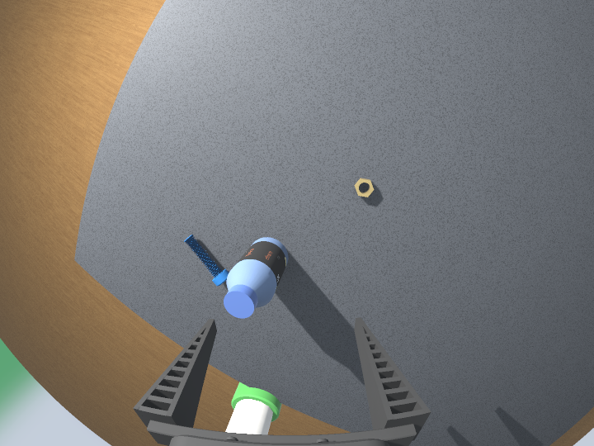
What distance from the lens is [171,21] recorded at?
0.965ft

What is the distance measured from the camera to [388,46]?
273 millimetres

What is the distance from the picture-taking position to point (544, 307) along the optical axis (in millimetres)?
326

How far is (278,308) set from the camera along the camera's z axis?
385 mm

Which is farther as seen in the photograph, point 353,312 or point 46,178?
point 46,178

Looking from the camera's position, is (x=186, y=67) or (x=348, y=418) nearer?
(x=186, y=67)

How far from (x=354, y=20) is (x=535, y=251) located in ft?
1.28

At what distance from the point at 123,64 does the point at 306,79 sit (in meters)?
1.43

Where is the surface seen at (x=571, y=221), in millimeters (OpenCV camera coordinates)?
(407, -2, 285)

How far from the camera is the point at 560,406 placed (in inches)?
14.96

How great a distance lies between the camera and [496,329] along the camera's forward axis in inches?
13.72

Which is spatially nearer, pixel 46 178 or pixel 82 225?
pixel 82 225

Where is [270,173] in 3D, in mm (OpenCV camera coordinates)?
(-32, -58, 335)

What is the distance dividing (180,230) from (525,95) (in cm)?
50.0

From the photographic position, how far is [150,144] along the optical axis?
347mm

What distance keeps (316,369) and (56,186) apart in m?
1.98

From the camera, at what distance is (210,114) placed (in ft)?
1.06
